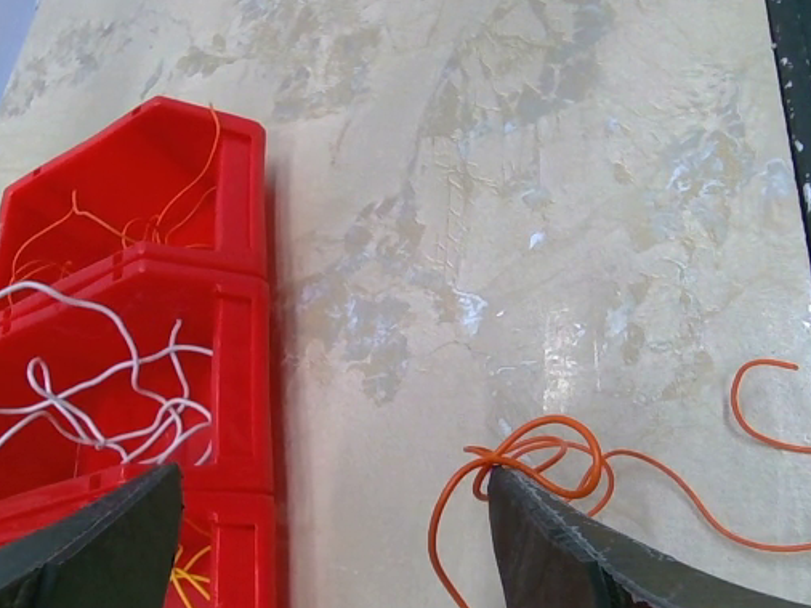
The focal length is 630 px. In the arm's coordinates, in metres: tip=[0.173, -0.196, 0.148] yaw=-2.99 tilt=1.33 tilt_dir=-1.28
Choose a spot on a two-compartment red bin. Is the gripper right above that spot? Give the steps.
Two-compartment red bin: pixel (141, 223)
Where the gripper would land: (509, 564)
Gap right in the image ~ -0.233 m
Gap up in the image ~ 0.250 m
Image right, in the arm's axes = (cos(yaw), sin(yaw)) = (cos(-2.99), sin(-2.99)) = (-0.989, -0.151)
Image up, in the arm's axes = (-sin(yaw), cos(yaw)) = (0.151, -0.989)
Move = gap right * image right + gap up * image up = -0.233 * (-0.989, -0.151) + 0.250 * (0.151, -0.989) = (0.268, -0.212) m
Goal = tip + move = (0.173, -0.196) + (0.268, -0.212) = (0.441, -0.408) m
Distance to move = sqrt(0.268**2 + (-0.212)**2) = 0.342 m
Lined up (within 0.02 m)? 0.342 >= 0.02, so no
